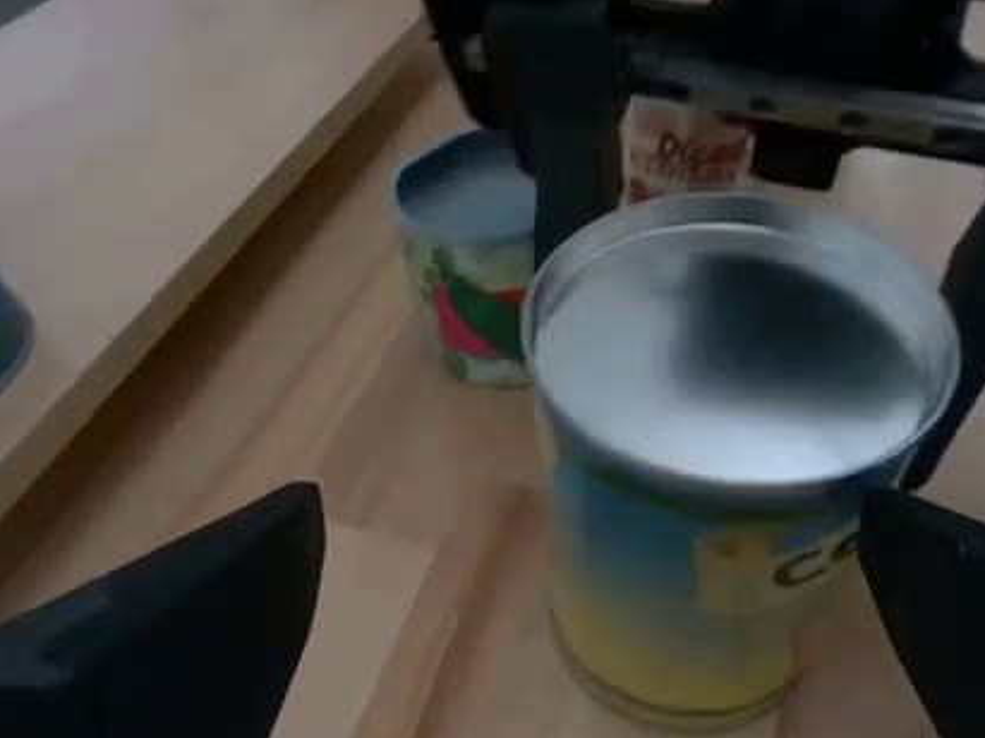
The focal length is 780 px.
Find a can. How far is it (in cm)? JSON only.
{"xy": [744, 343], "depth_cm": 12.9}
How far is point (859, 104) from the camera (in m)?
0.170
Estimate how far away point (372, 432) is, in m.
0.245
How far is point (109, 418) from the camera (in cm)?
25.4
